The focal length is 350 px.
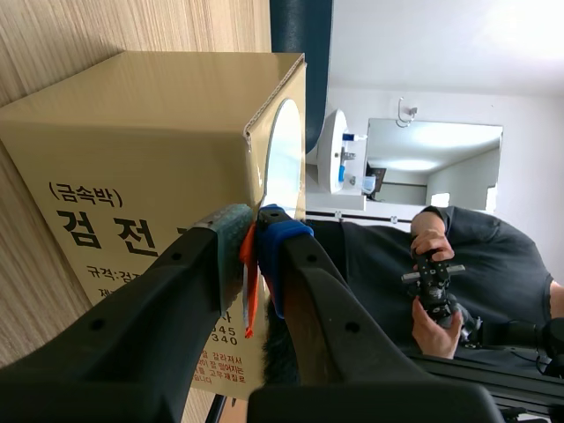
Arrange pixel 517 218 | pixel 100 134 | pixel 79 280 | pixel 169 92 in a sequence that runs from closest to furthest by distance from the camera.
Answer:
pixel 100 134 < pixel 169 92 < pixel 79 280 < pixel 517 218

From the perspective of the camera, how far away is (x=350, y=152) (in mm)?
2434

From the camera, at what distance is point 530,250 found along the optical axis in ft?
3.022

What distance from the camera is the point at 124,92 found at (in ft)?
0.446

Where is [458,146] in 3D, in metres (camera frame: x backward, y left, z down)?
(-2.621, -1.308, -0.480)

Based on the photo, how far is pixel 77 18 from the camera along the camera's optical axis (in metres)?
0.159

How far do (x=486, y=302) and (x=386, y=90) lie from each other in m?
1.921

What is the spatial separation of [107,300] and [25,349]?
12.3 cm

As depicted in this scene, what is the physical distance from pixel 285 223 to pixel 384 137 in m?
2.771

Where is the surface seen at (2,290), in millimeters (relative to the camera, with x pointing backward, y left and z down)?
(-137, 115, 33)

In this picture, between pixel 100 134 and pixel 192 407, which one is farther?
pixel 192 407

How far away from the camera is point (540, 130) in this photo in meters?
2.208

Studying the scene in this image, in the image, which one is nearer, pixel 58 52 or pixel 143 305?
pixel 143 305

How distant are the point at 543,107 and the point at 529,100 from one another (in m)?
0.092

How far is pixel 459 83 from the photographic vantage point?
2.193 metres

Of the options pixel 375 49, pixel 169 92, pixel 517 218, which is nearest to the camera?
pixel 169 92

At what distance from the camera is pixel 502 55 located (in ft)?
5.981

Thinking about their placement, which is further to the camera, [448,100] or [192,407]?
[448,100]

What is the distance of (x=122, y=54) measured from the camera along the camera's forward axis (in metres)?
0.185

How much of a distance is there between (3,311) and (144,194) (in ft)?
0.263

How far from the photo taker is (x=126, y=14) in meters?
0.191

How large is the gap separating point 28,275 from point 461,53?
2195 mm

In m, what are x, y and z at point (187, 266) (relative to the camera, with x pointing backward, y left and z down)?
(-0.078, 0.023, 0.013)
